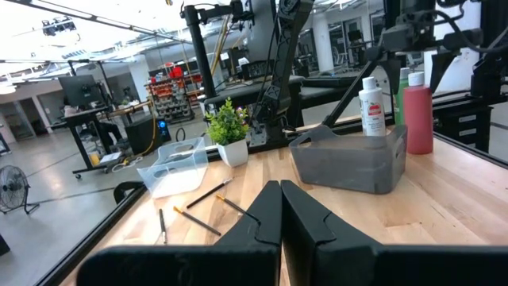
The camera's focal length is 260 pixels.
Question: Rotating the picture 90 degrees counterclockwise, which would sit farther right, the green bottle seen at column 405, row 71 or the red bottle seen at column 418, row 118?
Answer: the red bottle

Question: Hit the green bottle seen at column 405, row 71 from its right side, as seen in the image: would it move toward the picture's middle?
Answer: yes

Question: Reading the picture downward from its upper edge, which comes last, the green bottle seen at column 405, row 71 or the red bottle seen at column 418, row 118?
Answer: the red bottle

